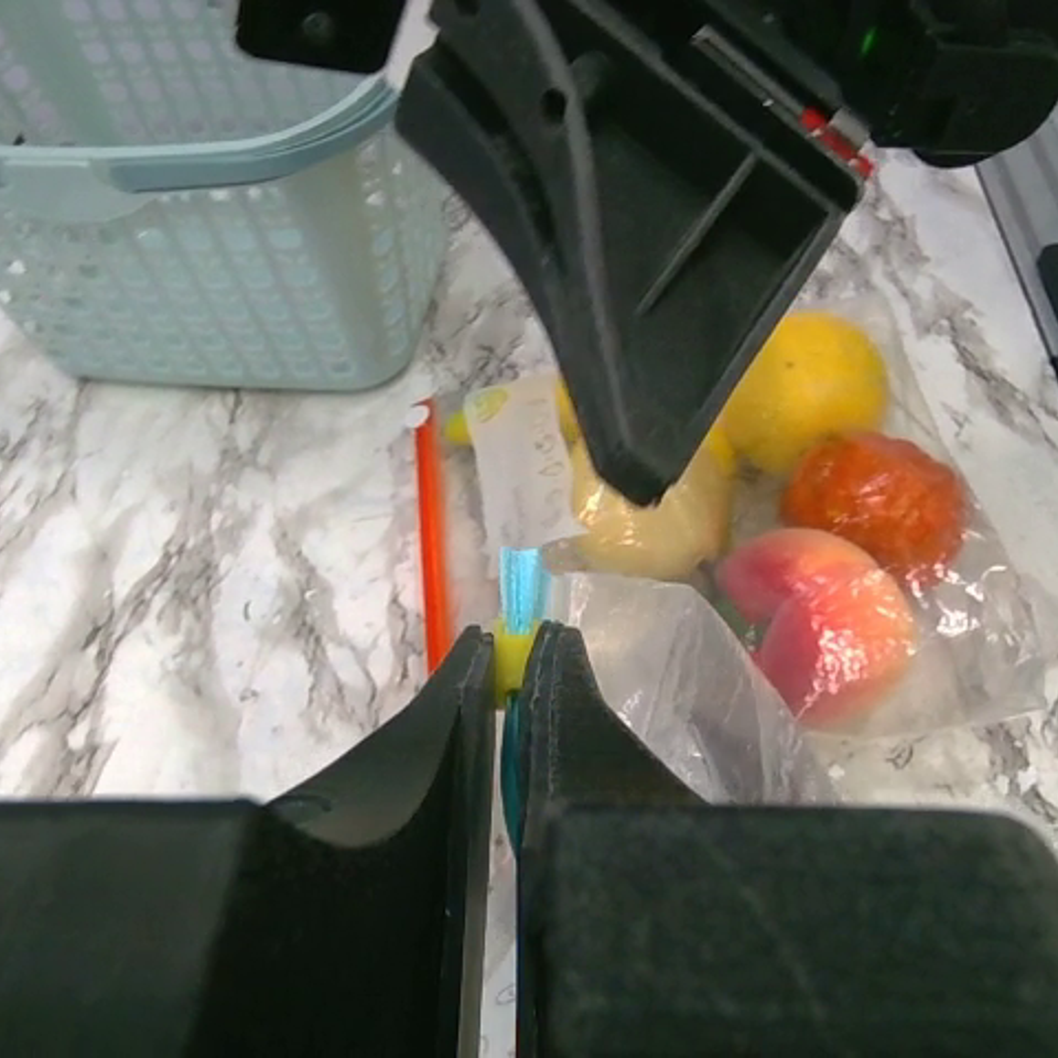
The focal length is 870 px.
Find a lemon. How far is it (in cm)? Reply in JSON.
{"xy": [818, 380], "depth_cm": 39.4}
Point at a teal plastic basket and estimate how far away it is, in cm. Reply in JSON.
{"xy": [186, 210], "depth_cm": 38.5}
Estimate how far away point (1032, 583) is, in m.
0.409
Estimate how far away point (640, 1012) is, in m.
0.029
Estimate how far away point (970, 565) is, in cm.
36.5
